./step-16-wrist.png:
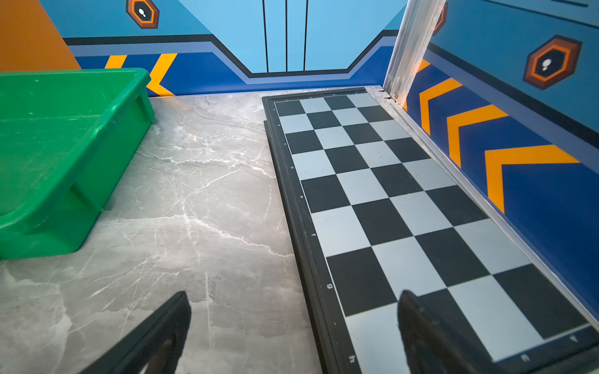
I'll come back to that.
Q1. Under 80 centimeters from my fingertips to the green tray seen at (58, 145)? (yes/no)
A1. yes

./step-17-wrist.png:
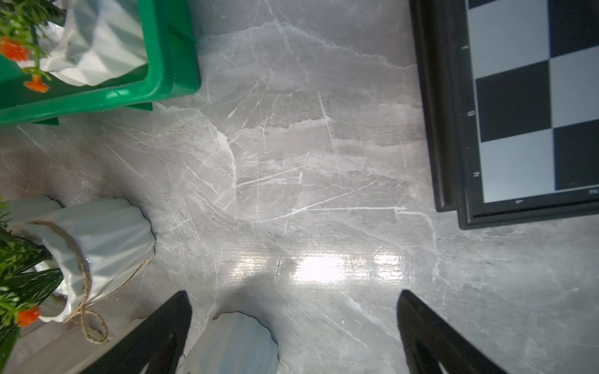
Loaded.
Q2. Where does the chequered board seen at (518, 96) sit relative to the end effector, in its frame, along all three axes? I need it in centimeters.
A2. 12.9 centimeters to the right / 7.6 centimeters up / 6.8 centimeters forward

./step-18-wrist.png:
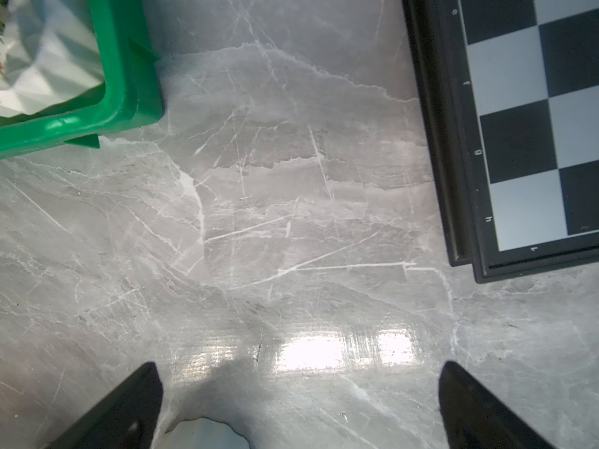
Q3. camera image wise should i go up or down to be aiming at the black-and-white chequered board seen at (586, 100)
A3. up

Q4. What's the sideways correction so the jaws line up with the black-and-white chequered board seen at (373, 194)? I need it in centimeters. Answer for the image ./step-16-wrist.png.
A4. 6.9 centimeters to the right

